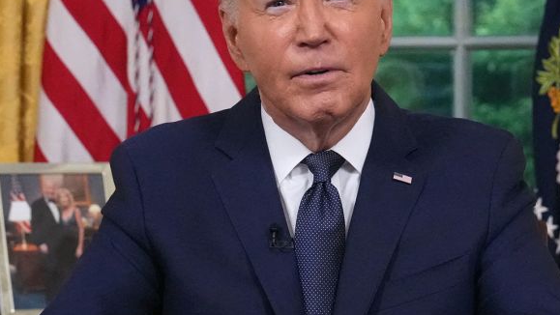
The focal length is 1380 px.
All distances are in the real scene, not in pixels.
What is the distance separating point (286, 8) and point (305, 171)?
260 millimetres

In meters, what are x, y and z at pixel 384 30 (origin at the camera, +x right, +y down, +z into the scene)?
(0.17, -0.21, 2.25)

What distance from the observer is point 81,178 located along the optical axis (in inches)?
139

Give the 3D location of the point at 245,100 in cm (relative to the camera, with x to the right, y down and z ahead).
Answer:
(-6, -10, 231)

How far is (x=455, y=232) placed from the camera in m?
2.09

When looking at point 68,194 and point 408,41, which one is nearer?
point 68,194

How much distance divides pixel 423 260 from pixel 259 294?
25cm

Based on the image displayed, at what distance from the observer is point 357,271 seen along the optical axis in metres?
2.03

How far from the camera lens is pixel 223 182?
2142 millimetres

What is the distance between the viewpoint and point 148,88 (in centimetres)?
388

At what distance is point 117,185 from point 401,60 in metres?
2.27

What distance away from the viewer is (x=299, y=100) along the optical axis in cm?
214

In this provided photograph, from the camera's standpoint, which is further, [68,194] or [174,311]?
[68,194]

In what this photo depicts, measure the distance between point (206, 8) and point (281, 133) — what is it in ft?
5.70

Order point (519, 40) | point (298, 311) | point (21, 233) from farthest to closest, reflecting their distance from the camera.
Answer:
point (519, 40)
point (21, 233)
point (298, 311)

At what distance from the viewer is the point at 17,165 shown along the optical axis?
138 inches

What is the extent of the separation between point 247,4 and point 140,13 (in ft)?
5.67

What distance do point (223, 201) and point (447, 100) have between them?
232 cm

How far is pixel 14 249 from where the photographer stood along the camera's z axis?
11.2 feet

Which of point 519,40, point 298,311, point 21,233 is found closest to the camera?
point 298,311

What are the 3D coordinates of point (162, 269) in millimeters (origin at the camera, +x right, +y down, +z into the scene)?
(-179, 171, 2113)

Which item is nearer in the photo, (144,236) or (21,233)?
(144,236)

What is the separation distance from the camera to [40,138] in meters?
3.87
